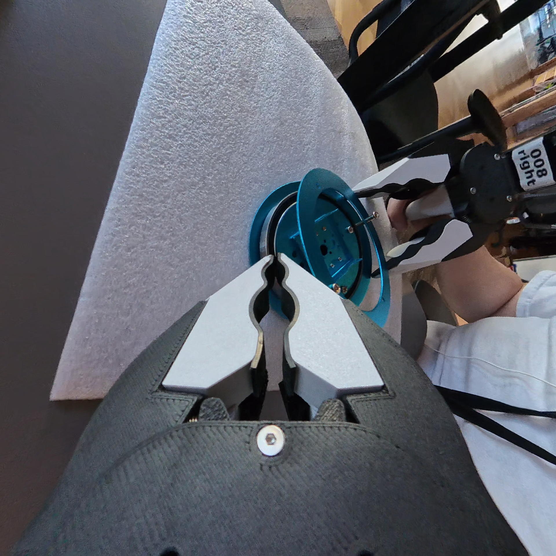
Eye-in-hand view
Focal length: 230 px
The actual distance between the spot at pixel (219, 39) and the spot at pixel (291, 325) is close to 21.2 centimeters.
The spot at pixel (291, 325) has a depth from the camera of 8.4 centimeters.
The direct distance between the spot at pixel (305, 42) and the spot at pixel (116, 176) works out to 22.6 centimeters.
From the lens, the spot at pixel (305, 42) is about 22.3 centimeters away.
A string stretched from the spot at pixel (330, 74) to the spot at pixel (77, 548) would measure 33.2 centimeters.
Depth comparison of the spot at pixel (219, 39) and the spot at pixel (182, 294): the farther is the spot at pixel (219, 39).
